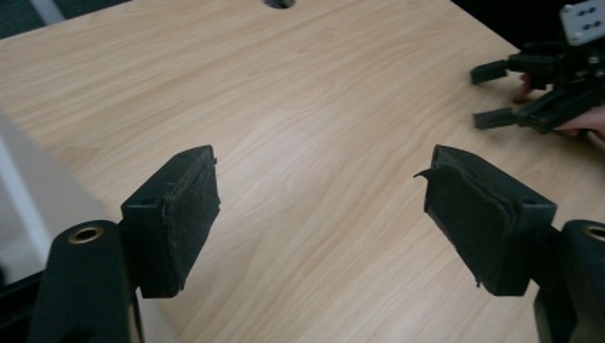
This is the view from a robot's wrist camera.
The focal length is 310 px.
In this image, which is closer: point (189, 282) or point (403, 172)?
point (189, 282)
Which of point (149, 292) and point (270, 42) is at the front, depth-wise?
point (149, 292)
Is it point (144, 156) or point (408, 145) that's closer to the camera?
point (144, 156)
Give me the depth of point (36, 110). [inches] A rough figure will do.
12 inches
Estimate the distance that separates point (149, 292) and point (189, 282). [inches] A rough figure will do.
7 inches
